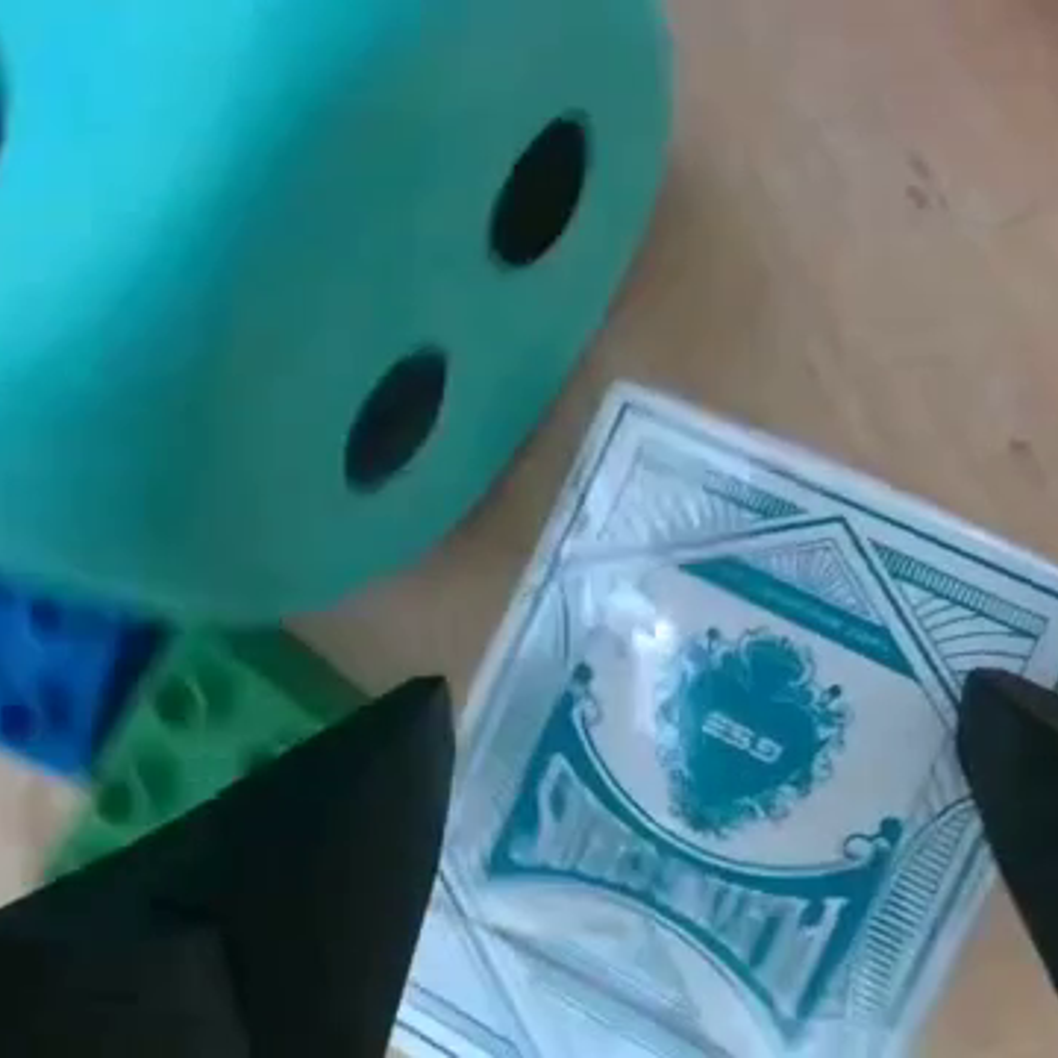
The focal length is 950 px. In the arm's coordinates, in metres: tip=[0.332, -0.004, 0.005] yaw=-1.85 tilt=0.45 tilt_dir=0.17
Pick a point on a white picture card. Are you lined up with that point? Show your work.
White picture card: pixel (756, 733)
Where the gripper would land: (717, 692)
Gap right in the picture ~ 0.005 m
Gap up in the picture ~ -0.005 m
Picture right, in the arm's axes = (cos(yaw), sin(yaw)) = (cos(-1.85), sin(-1.85)) = (-0.276, -0.961)
Picture up, in the arm's axes = (-sin(yaw), cos(yaw)) = (0.961, -0.276)
Move = gap right * picture right + gap up * picture up = 0.005 * (-0.276, -0.961) + (-0.005) * (0.961, -0.276) = (-0.006, -0.003) m
New position = tip + move = (0.332, -0.004) + (-0.006, -0.003) = (0.326, -0.007) m
Distance to move = sqrt((-0.006)**2 + (-0.003)**2) = 0.007 m
Lined up (within 0.02 m)? 0.007 < 0.02, so yes
